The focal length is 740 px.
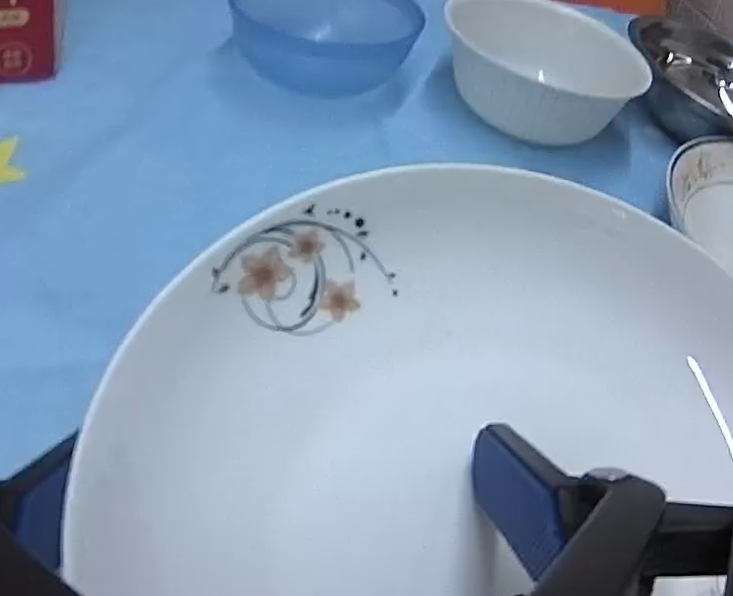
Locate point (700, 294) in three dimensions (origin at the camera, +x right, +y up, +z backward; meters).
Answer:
(0.084, 0.000, -0.172)

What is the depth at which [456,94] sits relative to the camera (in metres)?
0.397

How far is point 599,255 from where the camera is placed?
176mm

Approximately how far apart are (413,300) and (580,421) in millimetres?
49

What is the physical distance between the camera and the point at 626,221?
17.4 cm

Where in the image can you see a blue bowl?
(325, 26)

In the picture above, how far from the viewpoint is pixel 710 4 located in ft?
3.447

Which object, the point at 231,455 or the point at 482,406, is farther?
the point at 482,406

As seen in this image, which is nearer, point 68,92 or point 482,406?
point 482,406

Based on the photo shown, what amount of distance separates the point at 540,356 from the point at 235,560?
0.084 m

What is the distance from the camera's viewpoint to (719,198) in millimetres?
361

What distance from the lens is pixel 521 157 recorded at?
1.189 ft

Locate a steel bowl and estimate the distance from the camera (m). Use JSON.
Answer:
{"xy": [732, 92], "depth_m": 0.435}

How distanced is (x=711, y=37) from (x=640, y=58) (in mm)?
119

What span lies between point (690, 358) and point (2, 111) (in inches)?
12.07

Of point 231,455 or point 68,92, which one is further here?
point 68,92

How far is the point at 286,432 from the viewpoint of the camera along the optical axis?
151 mm

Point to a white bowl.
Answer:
(541, 62)

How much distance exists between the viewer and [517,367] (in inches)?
6.65

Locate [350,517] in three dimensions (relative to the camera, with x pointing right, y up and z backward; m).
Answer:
(-0.003, -0.046, -0.149)
